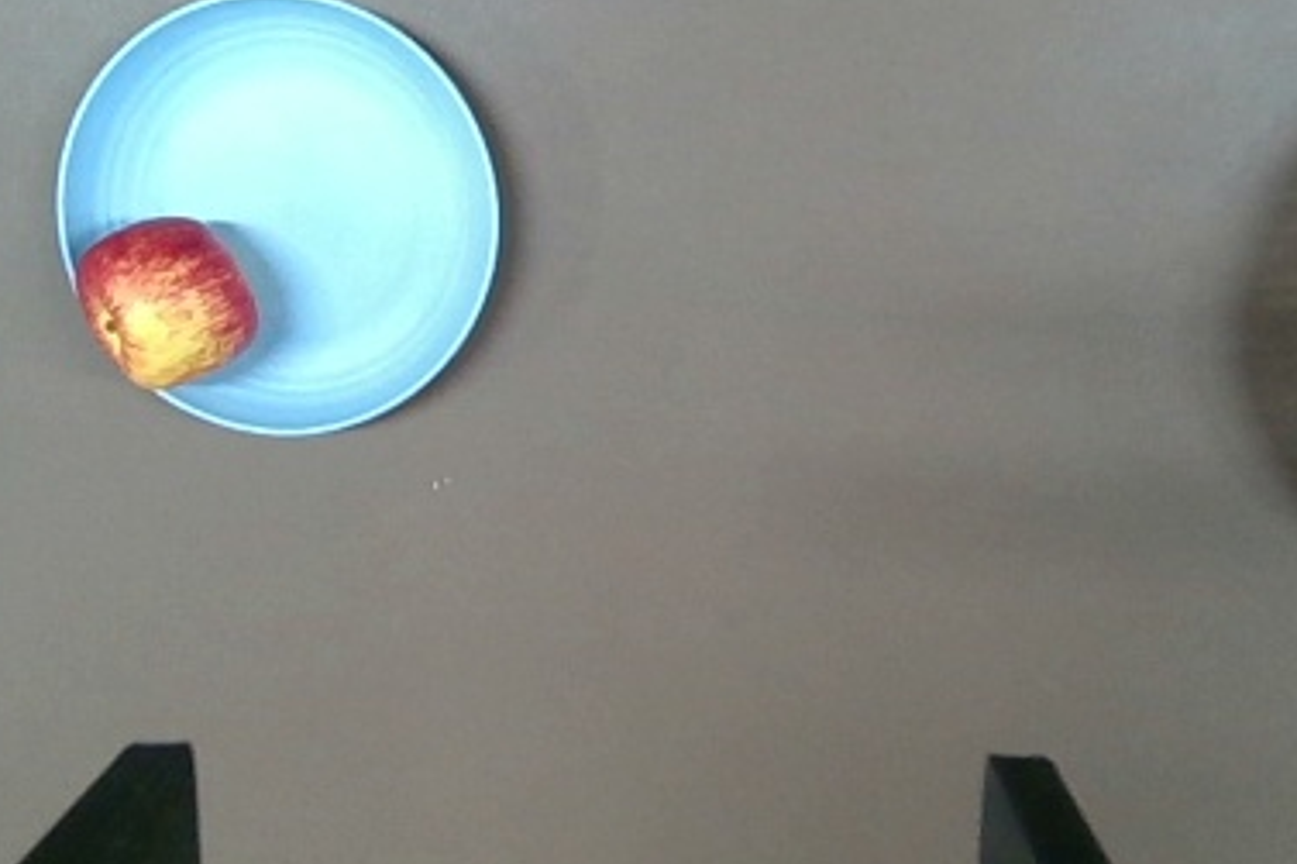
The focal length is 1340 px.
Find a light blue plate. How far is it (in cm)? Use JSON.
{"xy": [287, 122], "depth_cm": 60.4}
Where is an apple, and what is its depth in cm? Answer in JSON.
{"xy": [163, 294], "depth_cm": 56.1}
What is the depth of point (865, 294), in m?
0.617
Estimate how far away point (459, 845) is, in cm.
65.6
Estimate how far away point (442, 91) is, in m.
0.589
